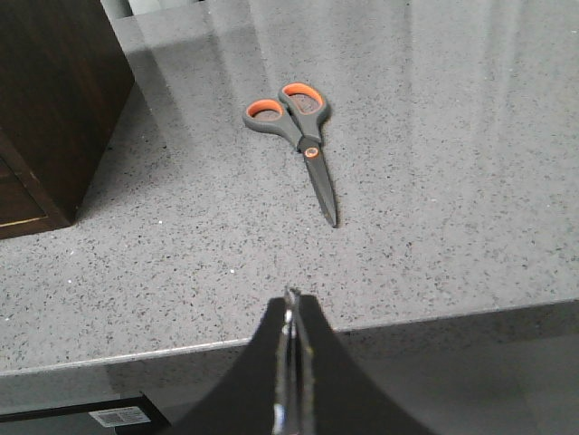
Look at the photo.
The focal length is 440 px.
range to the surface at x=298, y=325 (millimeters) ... 95
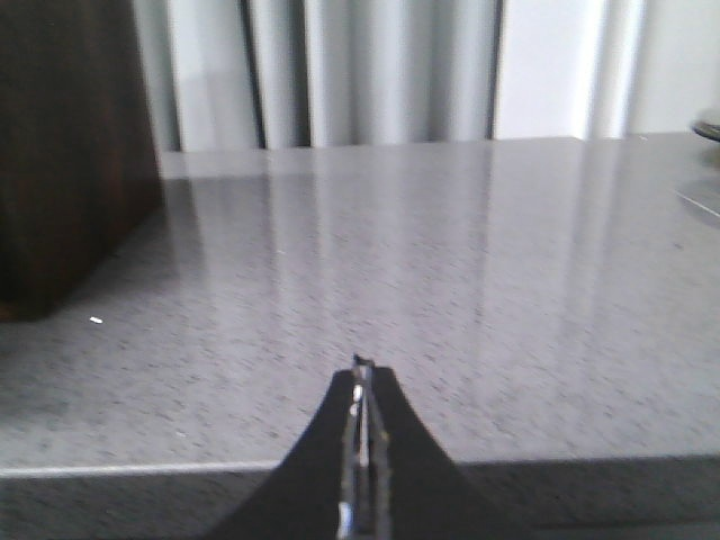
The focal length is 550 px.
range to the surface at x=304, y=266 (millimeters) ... 414
